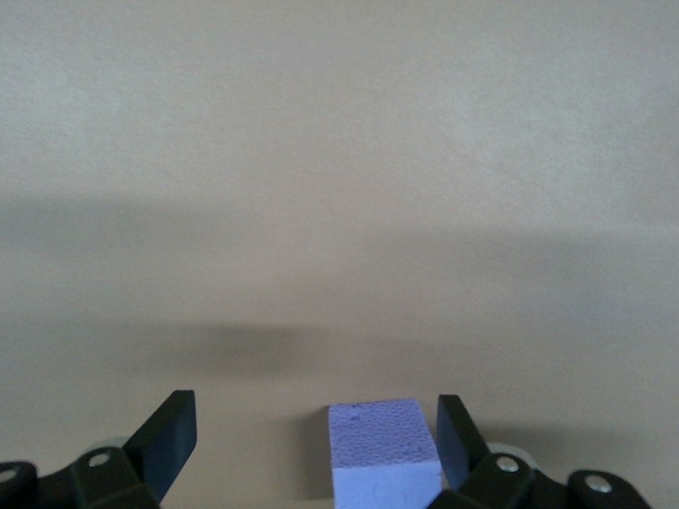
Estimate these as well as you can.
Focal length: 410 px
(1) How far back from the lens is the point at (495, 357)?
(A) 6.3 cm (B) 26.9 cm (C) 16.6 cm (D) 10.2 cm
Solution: (B) 26.9 cm
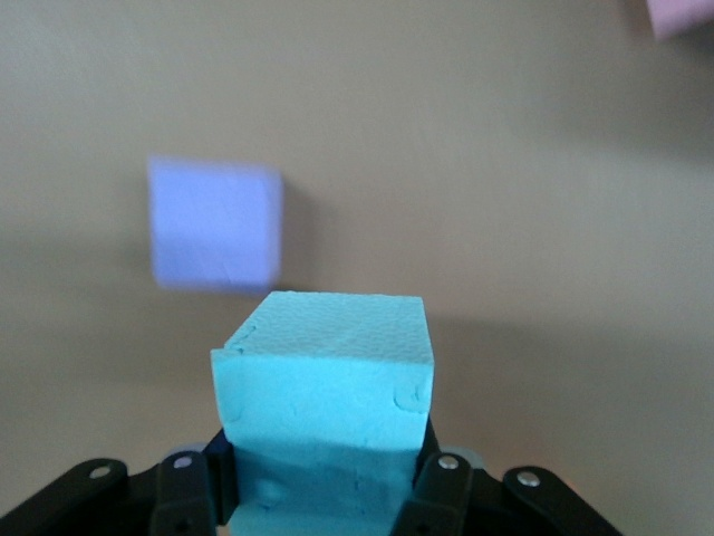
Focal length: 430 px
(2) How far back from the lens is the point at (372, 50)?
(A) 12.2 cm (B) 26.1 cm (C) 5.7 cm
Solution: (B) 26.1 cm
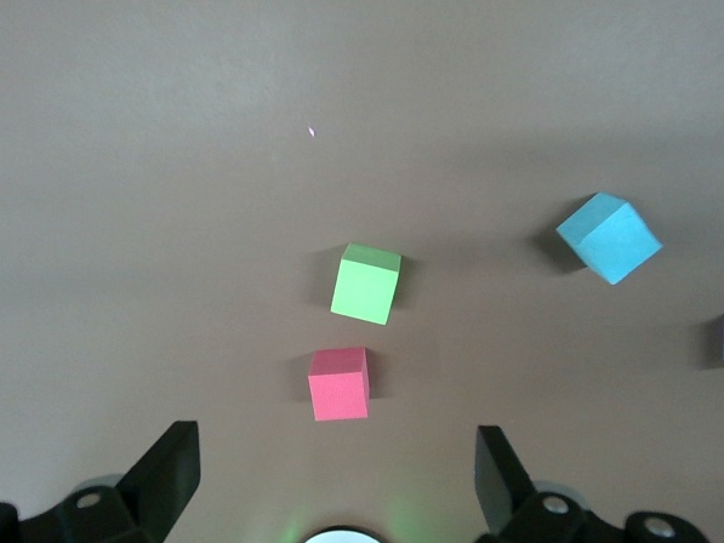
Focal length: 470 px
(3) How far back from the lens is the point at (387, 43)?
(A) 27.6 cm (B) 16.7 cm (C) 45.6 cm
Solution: (C) 45.6 cm
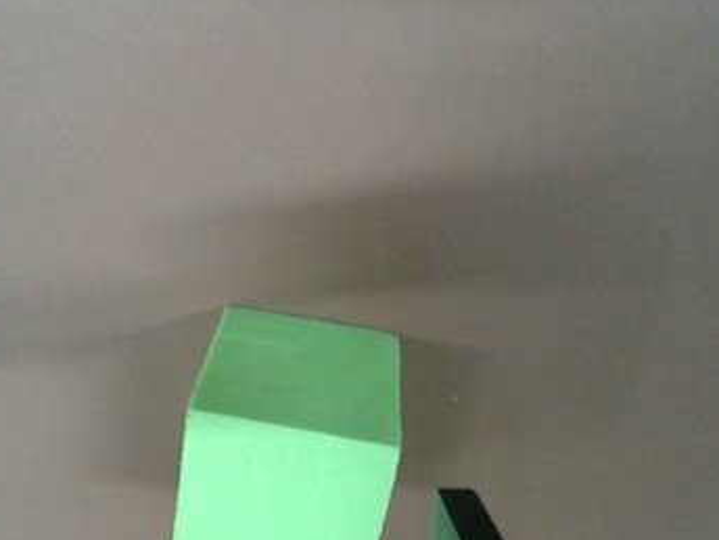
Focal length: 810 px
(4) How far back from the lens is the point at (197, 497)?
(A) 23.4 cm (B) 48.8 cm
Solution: (A) 23.4 cm
